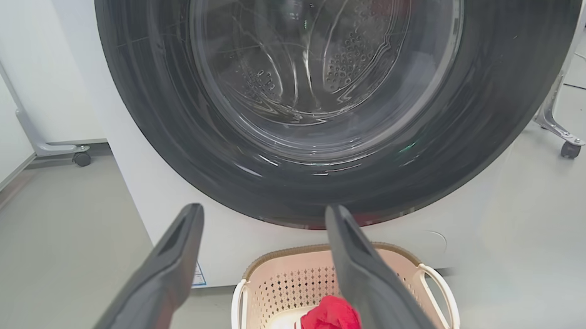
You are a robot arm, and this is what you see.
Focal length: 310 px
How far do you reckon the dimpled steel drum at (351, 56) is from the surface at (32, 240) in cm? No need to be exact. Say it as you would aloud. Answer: Eighty-eight centimetres
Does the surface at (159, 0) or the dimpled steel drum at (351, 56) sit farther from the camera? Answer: The dimpled steel drum at (351, 56)
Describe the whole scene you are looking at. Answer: A white front-loading machine, which looks like a washer or dryer, fills much of the view with its round, dark-rimmed door. Below it on a grey floor is a pale pink basket with white handles and a bright red cloth inside. Two grey gripper fingers reach in from the bottom, and wheeled legs stand on either side.
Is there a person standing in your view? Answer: No, there is no person in view.
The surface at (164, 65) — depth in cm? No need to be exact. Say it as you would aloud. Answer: Thirty-four centimetres
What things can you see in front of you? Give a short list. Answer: Front-loading machine, plastic basket, red cloth, caster wheels, gripper fingers
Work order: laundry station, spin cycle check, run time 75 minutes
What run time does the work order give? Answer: 75 minutes
